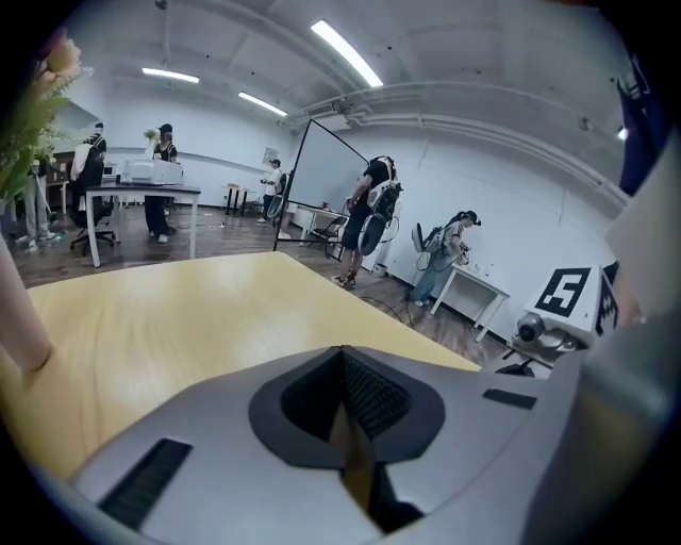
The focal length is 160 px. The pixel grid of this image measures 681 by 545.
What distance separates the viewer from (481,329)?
1996mm

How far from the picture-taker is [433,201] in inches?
92.22

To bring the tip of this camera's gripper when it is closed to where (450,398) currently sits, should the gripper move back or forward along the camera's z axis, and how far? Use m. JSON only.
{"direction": "back", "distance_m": 0.071}

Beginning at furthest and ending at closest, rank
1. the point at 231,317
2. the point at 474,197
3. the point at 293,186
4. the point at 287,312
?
1. the point at 474,197
2. the point at 293,186
3. the point at 287,312
4. the point at 231,317

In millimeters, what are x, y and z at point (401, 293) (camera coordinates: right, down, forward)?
(1002, 396, 2464)

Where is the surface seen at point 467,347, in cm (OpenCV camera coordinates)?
(157.9, 97.2, 154.9)

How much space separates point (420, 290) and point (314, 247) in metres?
2.13

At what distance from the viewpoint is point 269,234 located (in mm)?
3077

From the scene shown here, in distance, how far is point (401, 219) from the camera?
8.811 ft

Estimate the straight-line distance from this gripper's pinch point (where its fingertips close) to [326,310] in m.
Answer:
0.16

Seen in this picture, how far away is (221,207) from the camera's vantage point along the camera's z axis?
392.5cm

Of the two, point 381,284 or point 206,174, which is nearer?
point 381,284

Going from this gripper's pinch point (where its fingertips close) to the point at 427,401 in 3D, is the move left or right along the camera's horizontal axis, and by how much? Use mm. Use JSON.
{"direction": "right", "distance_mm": 22}

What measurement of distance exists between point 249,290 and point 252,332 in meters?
0.10

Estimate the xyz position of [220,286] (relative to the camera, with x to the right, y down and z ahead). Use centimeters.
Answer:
(-19.4, 3.0, 22.9)

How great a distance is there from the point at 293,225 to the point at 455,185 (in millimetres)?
3680

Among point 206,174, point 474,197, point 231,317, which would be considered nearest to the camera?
point 231,317

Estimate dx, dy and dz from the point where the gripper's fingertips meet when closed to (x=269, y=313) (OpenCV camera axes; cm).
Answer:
(-10.7, 1.1, 10.6)

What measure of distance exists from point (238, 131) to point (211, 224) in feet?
9.71

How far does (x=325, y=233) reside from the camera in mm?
3012

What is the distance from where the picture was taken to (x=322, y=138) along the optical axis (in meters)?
1.45

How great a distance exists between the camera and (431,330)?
171.1cm

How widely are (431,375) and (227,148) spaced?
18.199ft

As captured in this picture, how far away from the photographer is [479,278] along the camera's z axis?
5.612 feet

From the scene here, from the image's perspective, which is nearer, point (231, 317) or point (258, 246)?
point (231, 317)

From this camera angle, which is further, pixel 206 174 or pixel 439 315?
pixel 206 174

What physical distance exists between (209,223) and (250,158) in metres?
2.59
